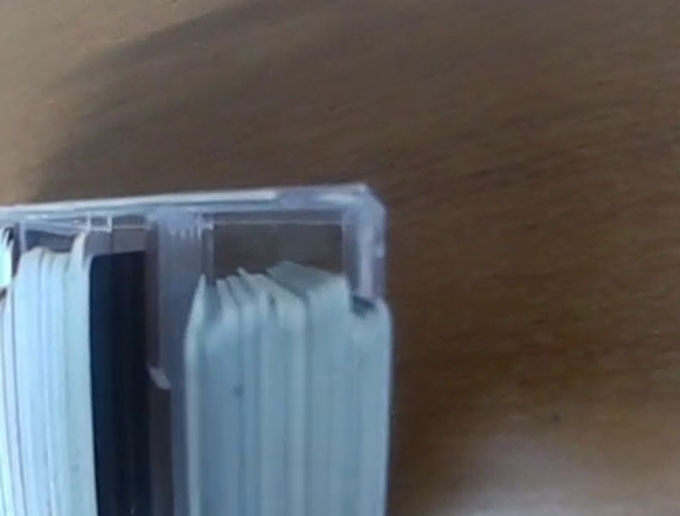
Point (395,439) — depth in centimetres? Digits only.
14.2

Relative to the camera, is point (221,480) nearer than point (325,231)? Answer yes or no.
yes

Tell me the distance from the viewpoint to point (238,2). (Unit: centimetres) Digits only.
15.1

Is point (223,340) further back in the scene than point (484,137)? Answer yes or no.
no

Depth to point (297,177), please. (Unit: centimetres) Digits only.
14.8

